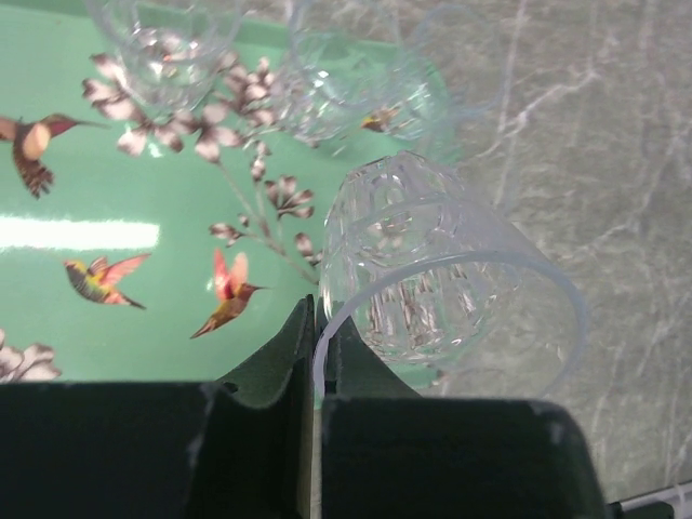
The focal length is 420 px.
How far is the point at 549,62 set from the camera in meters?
0.486

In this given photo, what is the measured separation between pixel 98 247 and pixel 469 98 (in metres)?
0.368

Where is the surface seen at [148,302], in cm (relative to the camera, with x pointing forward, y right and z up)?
(30.0, -14.0, -2.8)

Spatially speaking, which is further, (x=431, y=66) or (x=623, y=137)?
(x=623, y=137)

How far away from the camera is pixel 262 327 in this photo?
1.085ft

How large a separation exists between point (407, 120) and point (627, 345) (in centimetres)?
38.5

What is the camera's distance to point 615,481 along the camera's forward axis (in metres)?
0.484

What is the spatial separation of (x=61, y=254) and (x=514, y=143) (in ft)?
1.411

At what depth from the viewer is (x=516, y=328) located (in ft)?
1.440

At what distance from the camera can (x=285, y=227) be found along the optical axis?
343 mm

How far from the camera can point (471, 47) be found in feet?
1.447

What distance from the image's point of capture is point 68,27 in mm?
292

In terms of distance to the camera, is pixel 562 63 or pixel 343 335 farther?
pixel 562 63

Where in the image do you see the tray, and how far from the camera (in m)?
(162, 184), 0.309 m

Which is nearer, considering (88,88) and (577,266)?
(88,88)

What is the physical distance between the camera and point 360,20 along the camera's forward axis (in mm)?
389

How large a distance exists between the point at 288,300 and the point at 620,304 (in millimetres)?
413

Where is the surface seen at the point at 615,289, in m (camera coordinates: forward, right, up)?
(0.505, 0.327, -0.032)
